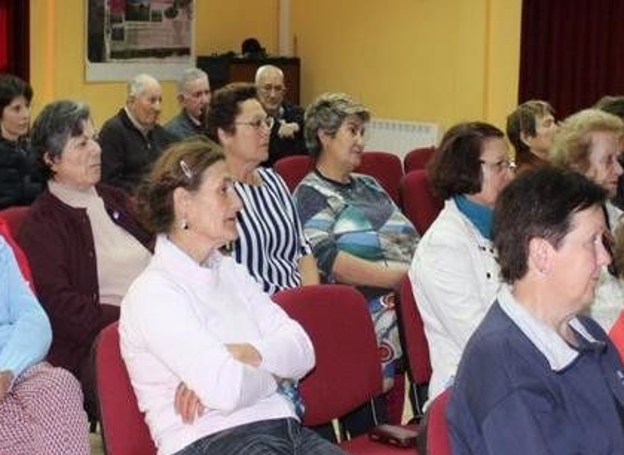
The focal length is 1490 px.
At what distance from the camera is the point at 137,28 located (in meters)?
11.6

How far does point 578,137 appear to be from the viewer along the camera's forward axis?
444 cm

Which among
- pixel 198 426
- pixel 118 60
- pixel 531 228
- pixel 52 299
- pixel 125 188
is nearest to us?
pixel 531 228

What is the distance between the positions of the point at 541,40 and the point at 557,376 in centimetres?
899

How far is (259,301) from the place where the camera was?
342cm

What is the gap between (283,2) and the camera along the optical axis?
12.9 metres

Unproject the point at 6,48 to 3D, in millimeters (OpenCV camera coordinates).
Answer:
(-2176, -1276, 10564)

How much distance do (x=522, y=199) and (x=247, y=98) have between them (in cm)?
207

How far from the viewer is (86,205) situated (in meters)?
4.31

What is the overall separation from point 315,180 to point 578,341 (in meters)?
2.21

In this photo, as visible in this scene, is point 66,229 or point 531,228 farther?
point 66,229

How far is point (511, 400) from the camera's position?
247 centimetres

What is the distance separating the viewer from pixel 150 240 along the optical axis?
4572mm

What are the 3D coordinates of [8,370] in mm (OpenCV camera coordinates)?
(-752, 355, 3686)

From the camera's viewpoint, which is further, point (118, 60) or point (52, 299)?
point (118, 60)

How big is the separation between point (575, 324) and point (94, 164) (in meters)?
1.92

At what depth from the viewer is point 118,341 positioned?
325cm

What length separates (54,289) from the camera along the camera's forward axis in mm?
4115

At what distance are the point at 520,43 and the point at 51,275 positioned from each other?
25.6 ft

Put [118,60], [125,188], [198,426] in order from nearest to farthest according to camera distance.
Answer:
[198,426] < [125,188] < [118,60]

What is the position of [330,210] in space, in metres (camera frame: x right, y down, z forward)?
(0.06, -0.05, 4.69)

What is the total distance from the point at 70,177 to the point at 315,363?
1.11 meters

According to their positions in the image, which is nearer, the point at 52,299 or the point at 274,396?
the point at 274,396
